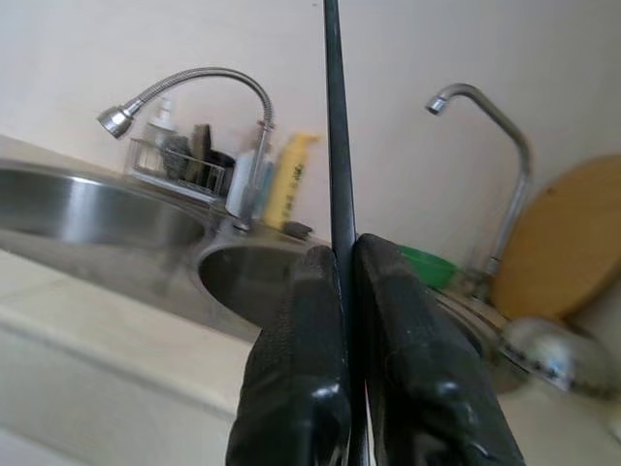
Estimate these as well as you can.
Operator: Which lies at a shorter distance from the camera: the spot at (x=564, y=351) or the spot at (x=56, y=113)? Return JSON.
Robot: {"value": "spot at (x=564, y=351)"}
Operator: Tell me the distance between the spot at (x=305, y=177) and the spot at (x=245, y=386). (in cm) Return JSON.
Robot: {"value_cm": 72.3}
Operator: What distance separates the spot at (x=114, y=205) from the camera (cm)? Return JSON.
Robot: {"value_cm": 72.9}
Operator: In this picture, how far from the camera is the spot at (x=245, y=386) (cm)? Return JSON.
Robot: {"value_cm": 6.4}
